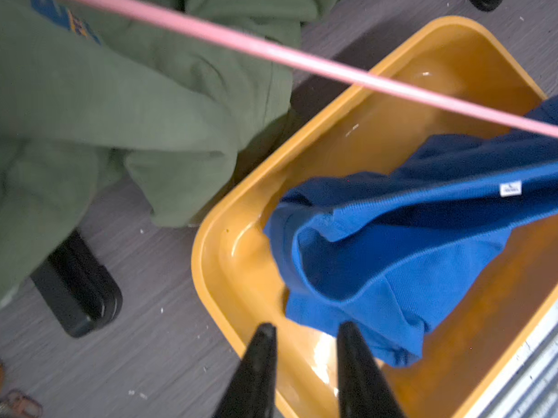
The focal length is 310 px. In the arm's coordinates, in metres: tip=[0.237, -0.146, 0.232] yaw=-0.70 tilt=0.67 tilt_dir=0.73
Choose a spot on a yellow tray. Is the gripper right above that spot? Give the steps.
Yellow tray: at (368, 131)
Where the gripper would land: (278, 267)
Offset right in the picture ≈ 0.098 m
Offset up in the picture ≈ 0.135 m
Picture right, in the arm's axes = (cos(yaw), sin(yaw)) = (cos(-0.70), sin(-0.70)) = (0.765, -0.644)
Picture up, in the arm's axes = (-sin(yaw), cos(yaw)) = (0.644, 0.765)
Move = offset right · picture right + offset up · picture up = 0.098 · (0.765, -0.644) + 0.135 · (0.644, 0.765) = (0.162, 0.040) m
New position = tip + move = (0.237, -0.146) + (0.162, 0.040) = (0.399, -0.106) m
Distance to move = √(0.162² + 0.040²) = 0.167 m
Lined up (within 0.02 m)? 0.167 ≥ 0.02, so no
